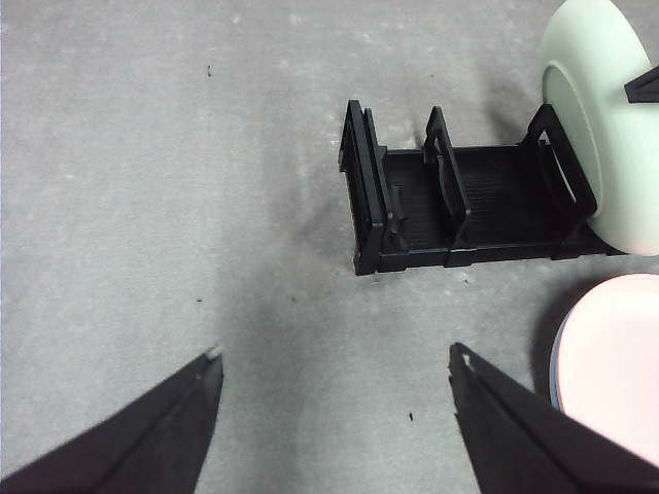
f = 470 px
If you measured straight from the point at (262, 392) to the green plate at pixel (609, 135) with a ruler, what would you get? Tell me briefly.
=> About 0.287 m apart.
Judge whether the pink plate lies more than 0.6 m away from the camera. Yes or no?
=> no
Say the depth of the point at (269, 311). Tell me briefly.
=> 0.365 m, roughly.
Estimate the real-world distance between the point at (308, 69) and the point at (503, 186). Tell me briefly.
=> My estimate is 0.234 m.
